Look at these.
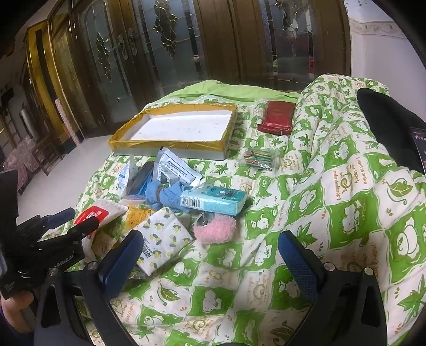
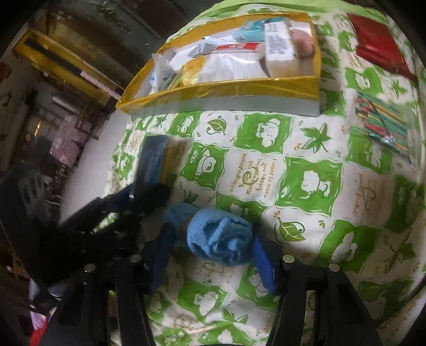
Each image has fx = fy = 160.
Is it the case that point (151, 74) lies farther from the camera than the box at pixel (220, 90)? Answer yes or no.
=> Yes
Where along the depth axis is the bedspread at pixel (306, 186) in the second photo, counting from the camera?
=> About 10.0 cm
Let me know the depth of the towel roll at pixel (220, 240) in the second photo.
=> About 9.2 cm
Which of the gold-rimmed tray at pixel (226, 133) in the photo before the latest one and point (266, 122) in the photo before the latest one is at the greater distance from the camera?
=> Point (266, 122) in the photo before the latest one
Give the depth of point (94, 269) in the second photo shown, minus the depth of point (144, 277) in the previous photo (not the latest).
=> -9.8 cm
